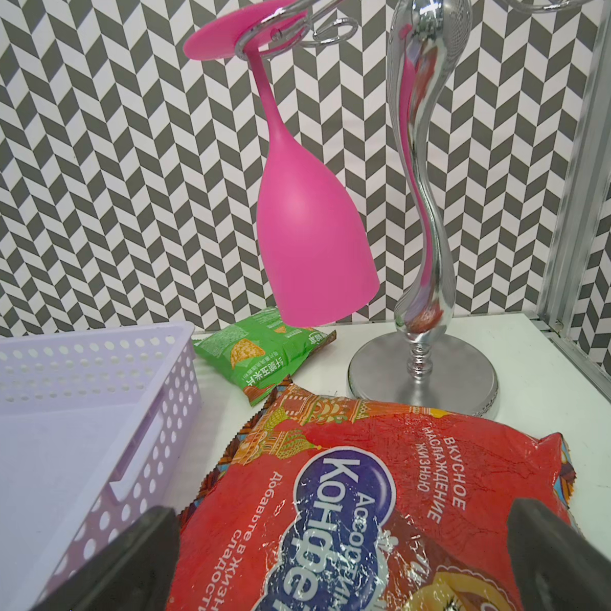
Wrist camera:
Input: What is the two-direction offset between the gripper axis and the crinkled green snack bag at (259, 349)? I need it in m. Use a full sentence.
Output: It's 0.07 m to the left and 0.11 m down in the gripper's frame.
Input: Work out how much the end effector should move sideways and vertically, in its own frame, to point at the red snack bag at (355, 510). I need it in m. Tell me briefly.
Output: Shift 0.02 m to the right and 0.09 m down.
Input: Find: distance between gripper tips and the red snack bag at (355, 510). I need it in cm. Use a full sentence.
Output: Measured from the fingertips, the red snack bag at (355, 510) is 11 cm away.
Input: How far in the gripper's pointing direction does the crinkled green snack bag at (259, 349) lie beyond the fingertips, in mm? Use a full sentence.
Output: Only counting the approach direction, the crinkled green snack bag at (259, 349) is forward of the fingertip plane by 257 mm.
